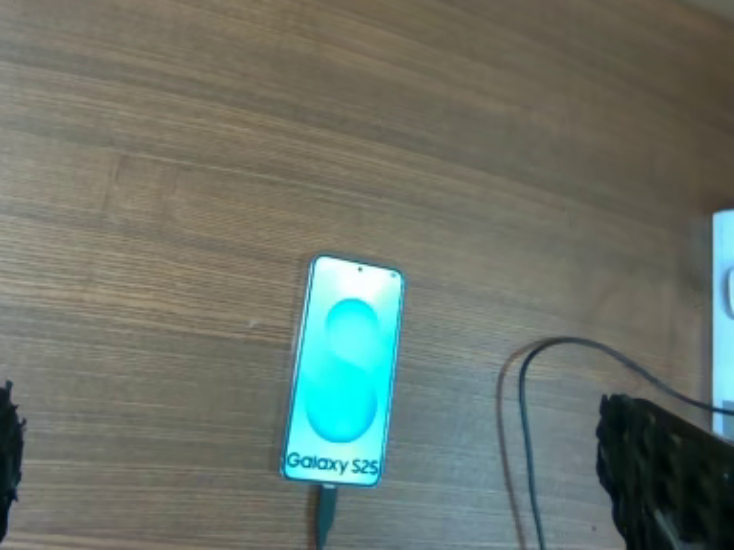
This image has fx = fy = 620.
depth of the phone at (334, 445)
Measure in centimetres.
~40cm.
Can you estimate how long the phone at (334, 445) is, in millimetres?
~144mm.
